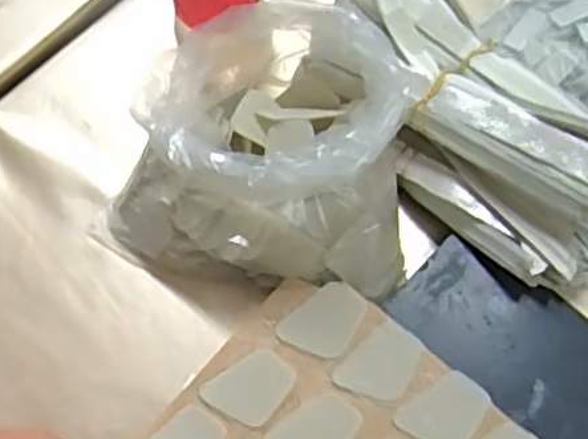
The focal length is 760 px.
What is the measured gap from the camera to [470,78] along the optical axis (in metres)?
0.439

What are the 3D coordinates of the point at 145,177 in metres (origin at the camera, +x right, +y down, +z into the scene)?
(-0.093, -0.026, 0.470)

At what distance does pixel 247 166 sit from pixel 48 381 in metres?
0.197

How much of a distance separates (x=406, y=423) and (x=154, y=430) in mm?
143

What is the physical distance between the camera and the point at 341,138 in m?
0.379

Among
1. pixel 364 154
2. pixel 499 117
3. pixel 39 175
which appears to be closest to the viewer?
pixel 364 154

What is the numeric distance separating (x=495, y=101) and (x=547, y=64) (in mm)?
63

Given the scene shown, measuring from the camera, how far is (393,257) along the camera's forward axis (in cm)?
45.8

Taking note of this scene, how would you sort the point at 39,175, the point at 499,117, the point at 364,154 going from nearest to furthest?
1. the point at 364,154
2. the point at 499,117
3. the point at 39,175

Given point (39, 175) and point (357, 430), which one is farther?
point (39, 175)

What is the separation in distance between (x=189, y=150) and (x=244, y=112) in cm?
5.7

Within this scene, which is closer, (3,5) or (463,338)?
(463,338)

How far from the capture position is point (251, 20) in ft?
1.482

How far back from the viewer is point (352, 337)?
1.435 ft

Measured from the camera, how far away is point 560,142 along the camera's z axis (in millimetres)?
405

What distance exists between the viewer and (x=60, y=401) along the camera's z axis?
460mm

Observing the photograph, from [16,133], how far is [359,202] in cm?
25.7

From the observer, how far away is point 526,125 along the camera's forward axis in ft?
1.354

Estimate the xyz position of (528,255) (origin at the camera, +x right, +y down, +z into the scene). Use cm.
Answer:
(13.1, 2.0, 42.2)

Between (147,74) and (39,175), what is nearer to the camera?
(147,74)

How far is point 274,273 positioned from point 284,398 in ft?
0.237

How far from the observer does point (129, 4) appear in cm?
55.4

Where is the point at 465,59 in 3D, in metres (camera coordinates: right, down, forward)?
(0.101, -0.095, 0.447)
